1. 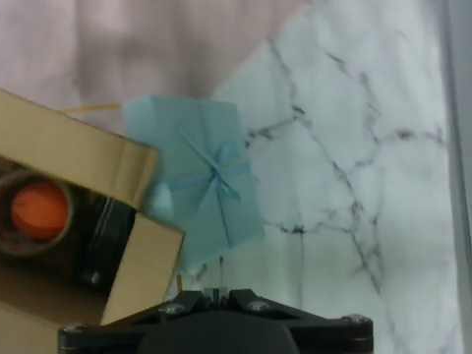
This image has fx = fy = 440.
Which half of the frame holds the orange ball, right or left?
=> left
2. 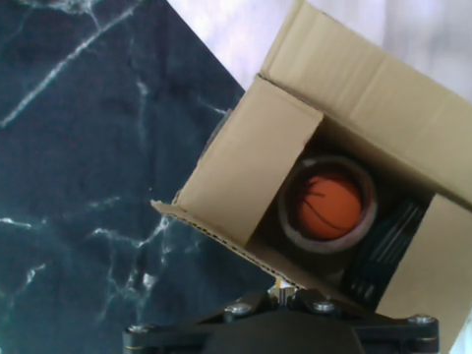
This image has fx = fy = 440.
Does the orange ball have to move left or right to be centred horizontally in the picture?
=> left
